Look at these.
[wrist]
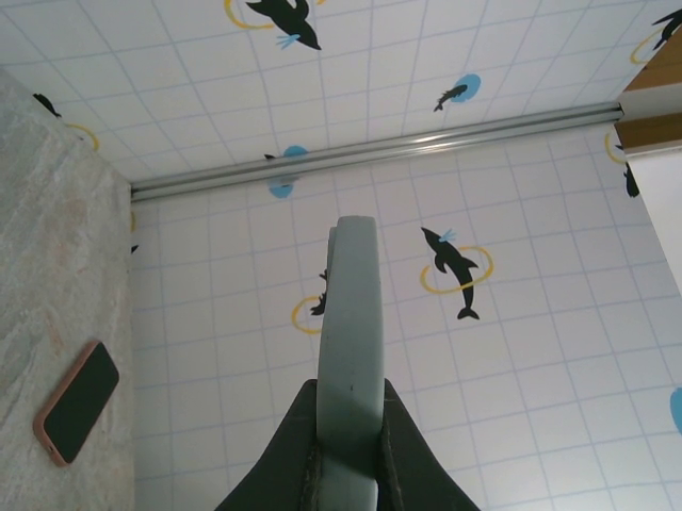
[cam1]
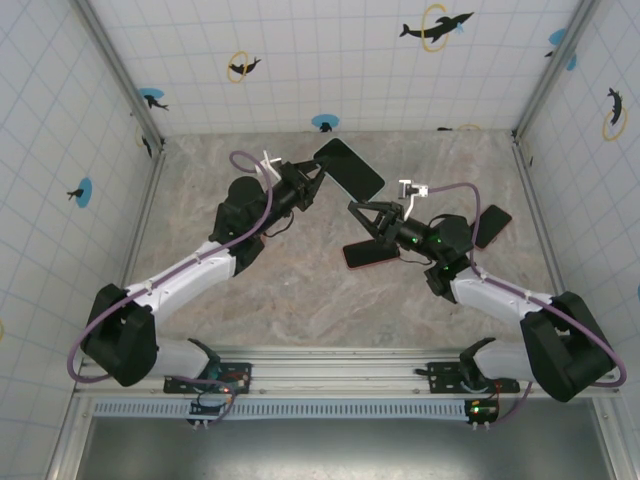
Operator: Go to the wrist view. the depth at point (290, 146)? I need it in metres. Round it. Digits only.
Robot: 0.77
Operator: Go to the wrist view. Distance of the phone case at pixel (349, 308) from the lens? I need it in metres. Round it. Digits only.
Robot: 0.09
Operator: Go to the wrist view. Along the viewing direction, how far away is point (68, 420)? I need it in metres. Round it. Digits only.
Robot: 0.47
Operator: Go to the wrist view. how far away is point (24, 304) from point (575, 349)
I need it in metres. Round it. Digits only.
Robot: 0.80
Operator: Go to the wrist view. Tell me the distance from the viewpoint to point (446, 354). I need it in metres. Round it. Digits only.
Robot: 0.71
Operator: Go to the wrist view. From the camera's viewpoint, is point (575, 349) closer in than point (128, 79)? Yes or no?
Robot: No.
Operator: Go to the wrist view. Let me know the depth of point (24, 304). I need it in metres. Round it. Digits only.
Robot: 0.45
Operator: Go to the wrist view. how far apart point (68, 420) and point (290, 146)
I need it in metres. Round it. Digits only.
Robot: 0.54
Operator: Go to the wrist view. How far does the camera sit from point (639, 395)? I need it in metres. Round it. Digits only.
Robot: 0.69
